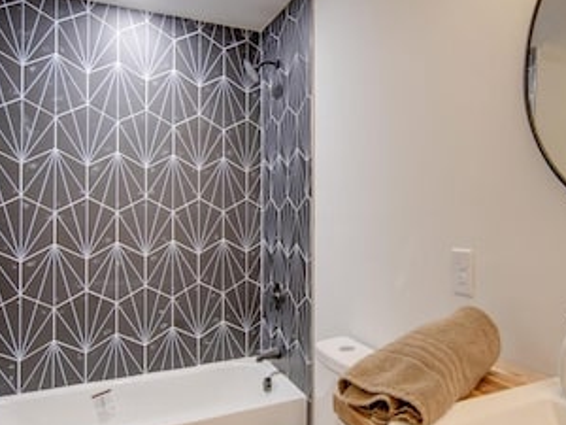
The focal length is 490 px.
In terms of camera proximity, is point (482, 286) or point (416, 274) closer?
point (482, 286)

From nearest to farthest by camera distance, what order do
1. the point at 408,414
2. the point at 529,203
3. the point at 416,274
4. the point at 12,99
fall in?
the point at 408,414 < the point at 529,203 < the point at 416,274 < the point at 12,99

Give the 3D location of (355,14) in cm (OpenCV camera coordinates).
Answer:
(32, -81, 199)

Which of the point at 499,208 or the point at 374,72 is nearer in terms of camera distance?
the point at 499,208

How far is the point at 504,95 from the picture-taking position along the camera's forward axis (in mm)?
1227

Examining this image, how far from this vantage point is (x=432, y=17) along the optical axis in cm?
151

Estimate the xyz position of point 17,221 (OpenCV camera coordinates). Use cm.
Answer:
(-134, 5, 288)

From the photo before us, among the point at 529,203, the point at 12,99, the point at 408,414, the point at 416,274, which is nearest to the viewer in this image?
the point at 408,414

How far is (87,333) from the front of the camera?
116 inches

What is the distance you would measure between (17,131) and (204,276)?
49.4 inches

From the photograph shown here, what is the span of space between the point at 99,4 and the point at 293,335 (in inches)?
83.6

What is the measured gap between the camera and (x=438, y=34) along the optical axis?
148 cm

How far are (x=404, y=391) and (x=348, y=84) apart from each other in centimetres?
145

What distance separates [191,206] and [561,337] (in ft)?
7.82

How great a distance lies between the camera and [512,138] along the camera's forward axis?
1.20m

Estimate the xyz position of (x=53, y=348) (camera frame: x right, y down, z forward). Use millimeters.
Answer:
(-1180, 725, 2906)

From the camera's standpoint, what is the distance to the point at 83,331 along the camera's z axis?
2.94 meters

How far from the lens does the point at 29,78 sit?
287 cm

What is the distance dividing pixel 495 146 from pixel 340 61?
3.43 ft

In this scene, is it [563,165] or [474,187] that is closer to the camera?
[563,165]

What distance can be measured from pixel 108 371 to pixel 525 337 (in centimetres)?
245

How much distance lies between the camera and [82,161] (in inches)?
116

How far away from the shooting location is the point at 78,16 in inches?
115
